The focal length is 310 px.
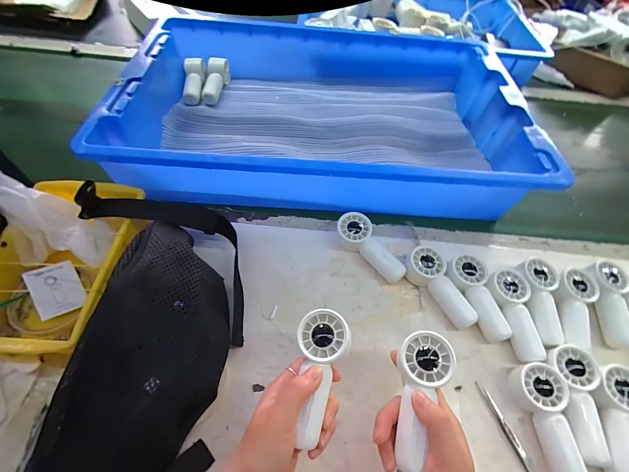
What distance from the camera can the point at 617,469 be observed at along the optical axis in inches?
11.82

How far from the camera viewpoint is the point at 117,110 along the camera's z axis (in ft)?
1.42

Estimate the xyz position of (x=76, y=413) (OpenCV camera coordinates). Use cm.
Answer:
(-17.7, 13.2, 23.4)

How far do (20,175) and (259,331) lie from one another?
0.33 m

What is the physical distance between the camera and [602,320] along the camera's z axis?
396 mm

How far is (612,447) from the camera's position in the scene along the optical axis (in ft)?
1.01

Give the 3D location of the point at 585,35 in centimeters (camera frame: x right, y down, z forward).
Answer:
(60.8, -45.0, 70.7)

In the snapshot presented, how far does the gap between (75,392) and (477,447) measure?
0.37 m

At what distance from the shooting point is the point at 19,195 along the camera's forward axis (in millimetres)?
344

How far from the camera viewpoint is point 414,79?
2.172 ft

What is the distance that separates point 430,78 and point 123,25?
80.7 cm

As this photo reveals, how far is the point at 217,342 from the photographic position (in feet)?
1.05

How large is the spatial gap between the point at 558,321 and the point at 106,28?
1.15m

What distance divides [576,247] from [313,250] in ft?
1.30

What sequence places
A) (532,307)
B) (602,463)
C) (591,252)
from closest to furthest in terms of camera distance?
1. (602,463)
2. (532,307)
3. (591,252)

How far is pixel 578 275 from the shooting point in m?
0.41

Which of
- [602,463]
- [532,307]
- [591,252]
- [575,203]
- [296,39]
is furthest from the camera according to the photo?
[296,39]

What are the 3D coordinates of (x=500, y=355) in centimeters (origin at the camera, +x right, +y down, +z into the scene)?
(22.0, 14.1, 37.3)

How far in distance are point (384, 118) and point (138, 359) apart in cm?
55.4

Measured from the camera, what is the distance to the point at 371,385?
1.156 feet

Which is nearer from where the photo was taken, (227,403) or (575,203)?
(227,403)

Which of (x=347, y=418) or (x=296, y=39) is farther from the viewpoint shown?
(x=296, y=39)

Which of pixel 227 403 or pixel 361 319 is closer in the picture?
pixel 227 403
